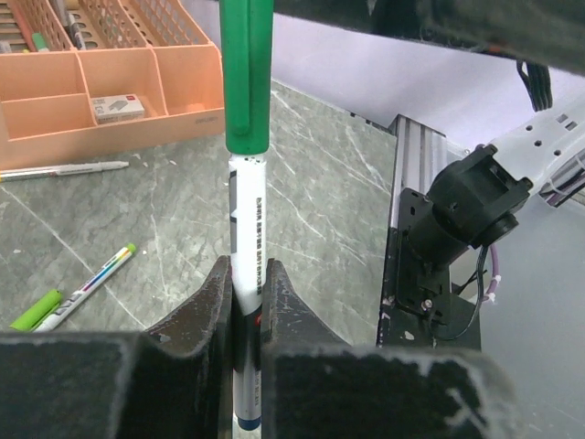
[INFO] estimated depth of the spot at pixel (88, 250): 14 in.
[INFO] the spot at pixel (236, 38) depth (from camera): 3 in.
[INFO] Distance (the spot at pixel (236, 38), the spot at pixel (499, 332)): 20 in.
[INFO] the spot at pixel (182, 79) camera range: 19 in.
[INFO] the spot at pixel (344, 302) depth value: 17 in.
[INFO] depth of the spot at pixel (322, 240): 18 in.
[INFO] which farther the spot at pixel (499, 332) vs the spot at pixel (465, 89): The spot at pixel (465, 89).
